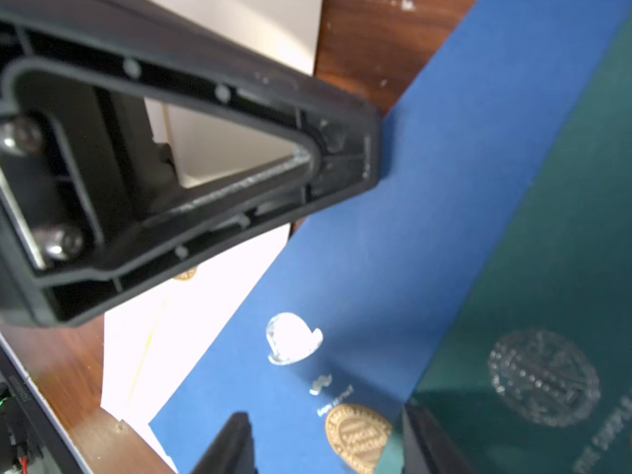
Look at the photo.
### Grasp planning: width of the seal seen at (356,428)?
~19 millimeters

